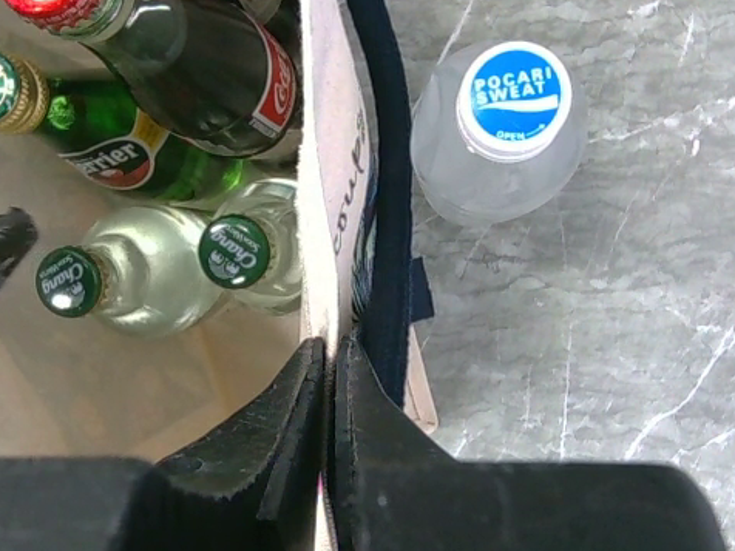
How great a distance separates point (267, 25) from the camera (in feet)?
0.995

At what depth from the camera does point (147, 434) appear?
1.047ft

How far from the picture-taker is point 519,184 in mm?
208

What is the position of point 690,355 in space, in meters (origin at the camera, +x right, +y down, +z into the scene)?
(0.192, 0.048, 0.363)

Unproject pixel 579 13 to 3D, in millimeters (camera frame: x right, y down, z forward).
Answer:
(124, -154, 356)

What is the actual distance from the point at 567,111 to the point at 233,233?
11.8 centimetres

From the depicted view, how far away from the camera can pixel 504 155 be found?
17.0 cm

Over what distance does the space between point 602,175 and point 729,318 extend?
0.369 ft

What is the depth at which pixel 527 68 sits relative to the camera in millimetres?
164

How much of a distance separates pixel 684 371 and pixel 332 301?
0.307m

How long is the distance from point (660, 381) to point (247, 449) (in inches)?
13.63

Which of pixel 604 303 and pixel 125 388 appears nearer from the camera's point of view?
pixel 125 388

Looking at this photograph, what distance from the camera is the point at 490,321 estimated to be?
375 millimetres

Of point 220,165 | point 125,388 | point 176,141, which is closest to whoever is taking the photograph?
point 176,141

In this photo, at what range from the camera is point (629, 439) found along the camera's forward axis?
1.217ft

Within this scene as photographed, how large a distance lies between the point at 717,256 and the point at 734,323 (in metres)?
0.041

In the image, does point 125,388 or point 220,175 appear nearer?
point 125,388

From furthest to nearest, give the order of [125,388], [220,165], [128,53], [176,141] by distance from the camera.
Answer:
[220,165] > [125,388] > [176,141] > [128,53]

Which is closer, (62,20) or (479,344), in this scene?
(62,20)

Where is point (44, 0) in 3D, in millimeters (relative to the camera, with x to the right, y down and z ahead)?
(-76, -64, 139)

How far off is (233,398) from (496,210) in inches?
9.39

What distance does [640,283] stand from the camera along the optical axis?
14.31 inches

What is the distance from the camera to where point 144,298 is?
255mm
